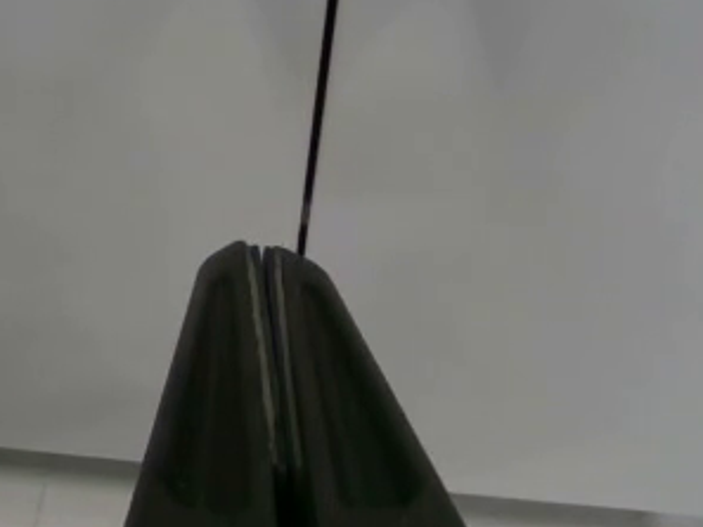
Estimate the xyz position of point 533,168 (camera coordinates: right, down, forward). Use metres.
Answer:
(0.083, -0.044, 0.387)

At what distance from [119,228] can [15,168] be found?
67 mm

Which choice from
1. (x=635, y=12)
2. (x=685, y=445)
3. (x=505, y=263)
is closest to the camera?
(x=635, y=12)

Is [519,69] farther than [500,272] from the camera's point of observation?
No

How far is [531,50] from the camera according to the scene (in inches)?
12.88

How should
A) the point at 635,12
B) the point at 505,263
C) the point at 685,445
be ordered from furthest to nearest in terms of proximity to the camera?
1. the point at 685,445
2. the point at 505,263
3. the point at 635,12

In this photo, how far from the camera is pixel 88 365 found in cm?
54.7

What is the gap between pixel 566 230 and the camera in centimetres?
42.6

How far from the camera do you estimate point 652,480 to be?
2.226ft

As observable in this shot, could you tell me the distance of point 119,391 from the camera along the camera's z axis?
58.3 centimetres

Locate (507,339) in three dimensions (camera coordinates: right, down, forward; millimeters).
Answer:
(96, 49, 520)

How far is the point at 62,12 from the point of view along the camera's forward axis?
29.5 cm

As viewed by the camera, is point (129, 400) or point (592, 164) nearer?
point (592, 164)

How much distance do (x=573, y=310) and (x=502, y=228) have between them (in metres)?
0.10

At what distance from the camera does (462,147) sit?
1.221ft

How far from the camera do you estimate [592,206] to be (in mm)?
412

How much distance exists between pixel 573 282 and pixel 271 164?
0.19m

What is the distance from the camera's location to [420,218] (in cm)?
41.5

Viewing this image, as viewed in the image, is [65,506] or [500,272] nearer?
[500,272]

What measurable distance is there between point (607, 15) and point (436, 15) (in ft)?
0.20

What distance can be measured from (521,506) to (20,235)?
1.828 ft

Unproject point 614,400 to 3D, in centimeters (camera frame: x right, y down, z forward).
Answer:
(18.2, 9.8, 58.9)

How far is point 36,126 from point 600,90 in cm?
24.6
